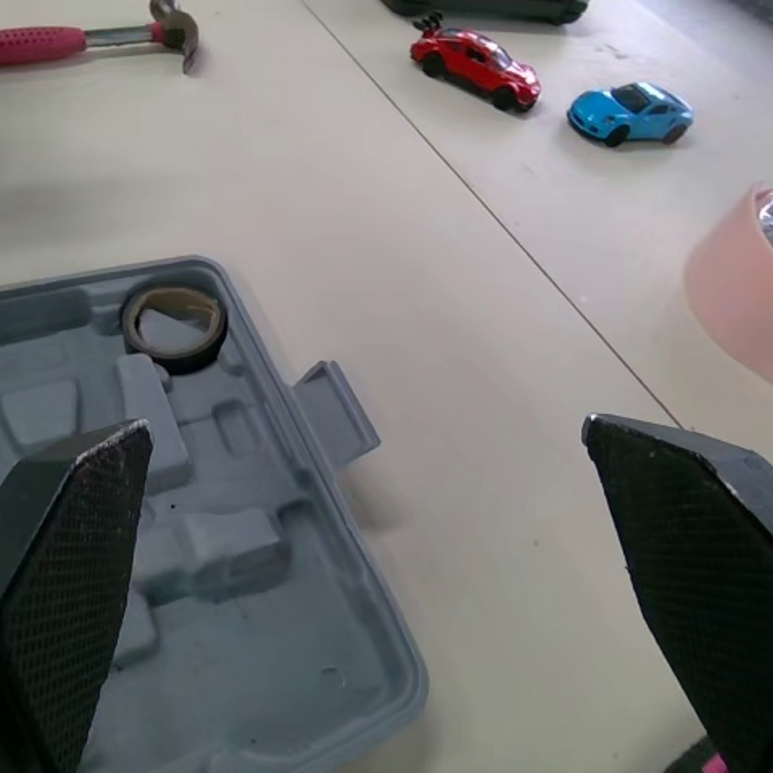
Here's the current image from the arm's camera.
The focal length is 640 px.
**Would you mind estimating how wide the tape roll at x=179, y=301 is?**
I'd put it at 4.1 centimetres.

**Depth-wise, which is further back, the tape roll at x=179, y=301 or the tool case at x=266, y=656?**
The tape roll.

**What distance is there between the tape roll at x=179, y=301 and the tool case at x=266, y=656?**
14.9 centimetres or so.

